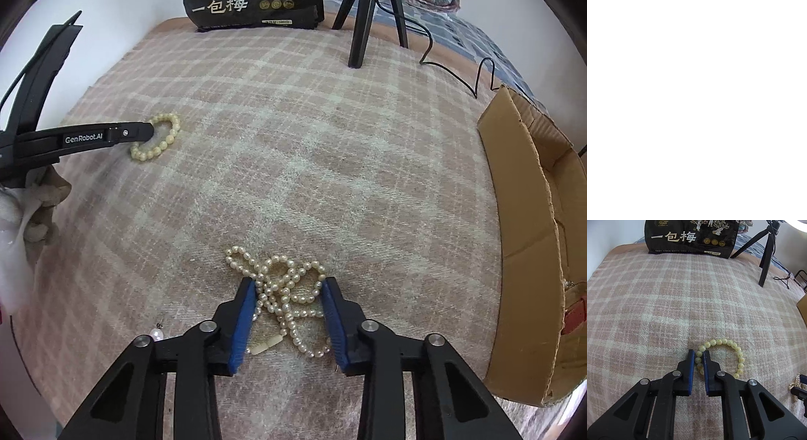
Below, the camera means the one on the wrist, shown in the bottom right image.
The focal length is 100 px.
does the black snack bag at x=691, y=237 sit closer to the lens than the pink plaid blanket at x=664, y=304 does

No

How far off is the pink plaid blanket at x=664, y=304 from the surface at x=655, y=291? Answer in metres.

Straight line: 0.032 metres.

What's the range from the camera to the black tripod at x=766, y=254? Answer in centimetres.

The depth is 16.1 centimetres.

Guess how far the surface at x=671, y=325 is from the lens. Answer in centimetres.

It's roughly 12.6 centimetres from the lens.

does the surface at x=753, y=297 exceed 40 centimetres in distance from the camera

No

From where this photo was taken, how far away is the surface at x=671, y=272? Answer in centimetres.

17.1 centimetres from the camera.

